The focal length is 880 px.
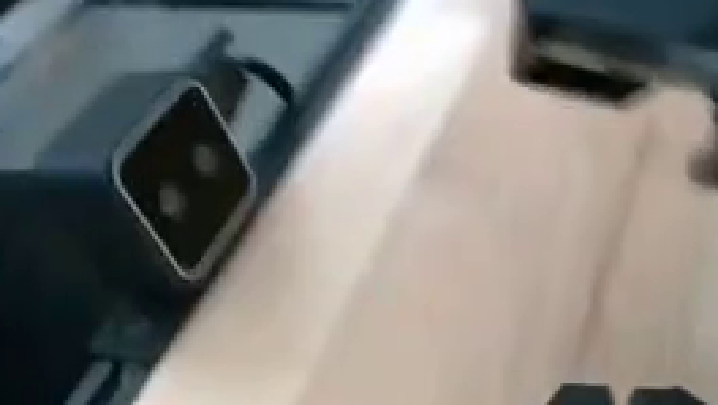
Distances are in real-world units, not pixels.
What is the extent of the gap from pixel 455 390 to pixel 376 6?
0.643ft

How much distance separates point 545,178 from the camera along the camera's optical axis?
26.2 centimetres

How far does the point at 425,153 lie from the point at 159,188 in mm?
84

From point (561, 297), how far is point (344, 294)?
6.1 cm

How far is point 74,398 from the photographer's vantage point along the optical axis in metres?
0.249

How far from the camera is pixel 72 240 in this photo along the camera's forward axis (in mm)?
253

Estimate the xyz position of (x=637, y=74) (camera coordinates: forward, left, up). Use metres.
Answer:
(0.166, -0.053, 0.025)

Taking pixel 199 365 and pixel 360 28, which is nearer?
pixel 199 365

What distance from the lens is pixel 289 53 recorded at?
0.353 meters

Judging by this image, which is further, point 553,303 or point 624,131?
point 624,131

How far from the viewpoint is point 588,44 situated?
15.9cm

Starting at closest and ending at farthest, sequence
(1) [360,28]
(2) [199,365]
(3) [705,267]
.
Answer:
(3) [705,267] → (2) [199,365] → (1) [360,28]

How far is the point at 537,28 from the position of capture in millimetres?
161

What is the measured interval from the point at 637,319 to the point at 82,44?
2.289 meters

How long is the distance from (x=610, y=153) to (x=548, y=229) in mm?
37

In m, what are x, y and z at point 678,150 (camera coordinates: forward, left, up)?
(0.254, -0.095, 0.016)

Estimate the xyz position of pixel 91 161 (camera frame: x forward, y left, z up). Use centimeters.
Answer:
(23.7, 6.4, 1.0)

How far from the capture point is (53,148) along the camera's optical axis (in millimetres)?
248

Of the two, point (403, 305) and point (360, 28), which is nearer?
point (403, 305)

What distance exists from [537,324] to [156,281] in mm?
104

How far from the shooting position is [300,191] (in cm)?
28.9

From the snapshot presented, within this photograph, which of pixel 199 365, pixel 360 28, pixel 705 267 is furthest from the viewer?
pixel 360 28

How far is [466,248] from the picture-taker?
9.83 inches
